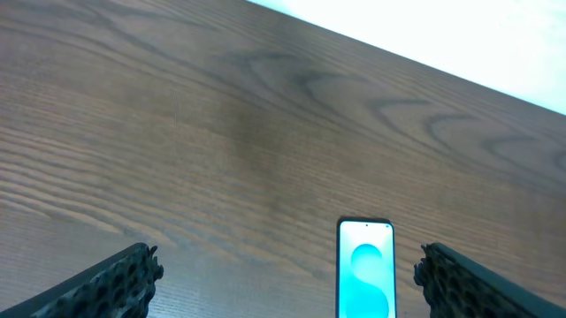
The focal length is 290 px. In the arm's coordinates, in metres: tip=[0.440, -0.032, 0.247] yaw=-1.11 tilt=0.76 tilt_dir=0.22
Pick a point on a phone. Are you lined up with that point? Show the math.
Phone: pixel (366, 291)
Spot straight below the gripper: (232, 246)
Error right in the image ≈ 0.163 m
Error up in the image ≈ -0.050 m
Image right, in the arm's axes = (cos(yaw), sin(yaw)) = (cos(-1.11), sin(-1.11)) = (0.445, -0.896)
Image up, in the arm's axes = (-sin(yaw), cos(yaw)) = (0.896, 0.445)
Move = error right · image right + error up · image up = 0.163 · (0.445, -0.896) + (-0.050) · (0.896, 0.445) = (0.028, -0.168) m
Target = tip + move = (0.440, -0.032) + (0.028, -0.168) = (0.468, -0.200) m
Length of the move = √(0.028² + (-0.168)²) = 0.170 m
Lined up (within 0.02 m)? 0.170 ≥ 0.02, so no
